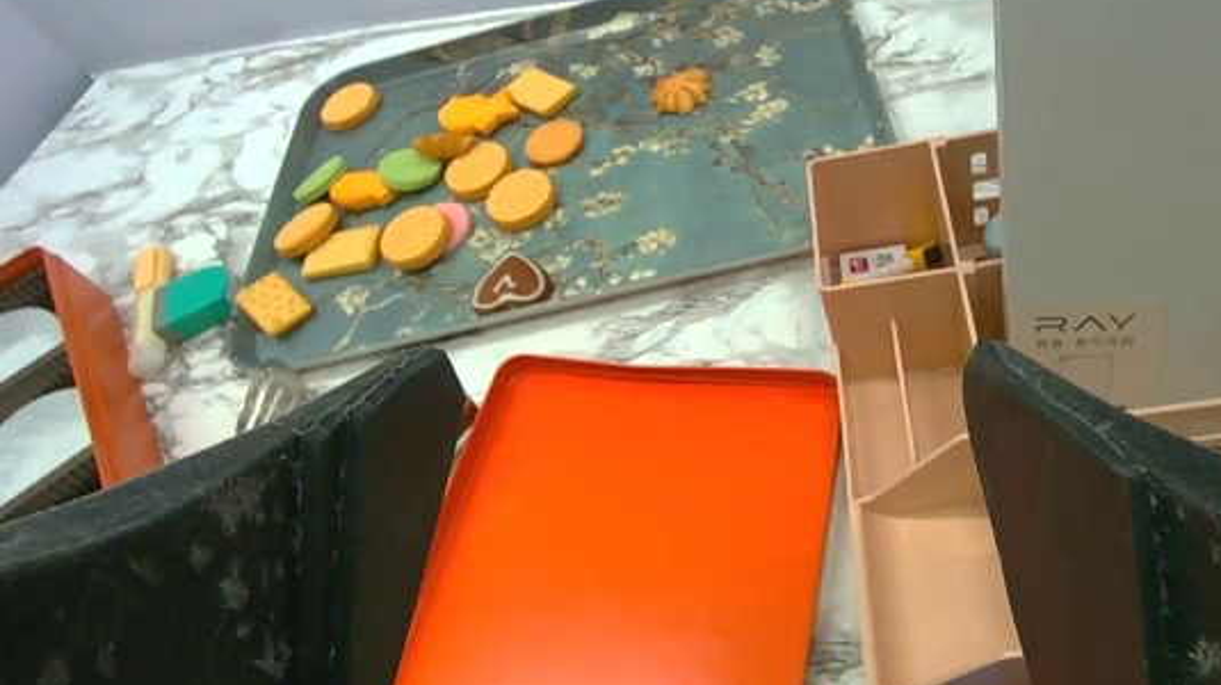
(1) Of left or right, which half of the picture lacks the teal block located at (190, 307)?
Solution: Right
(2) If the teal block located at (190, 307) had been mistakenly moved to exactly where the round orange cookie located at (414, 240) is, which way would it need to go back in the image, right or left?
Solution: Left
(3) Is the round orange cookie closer to the left or right edge of the photo?
Solution: Left
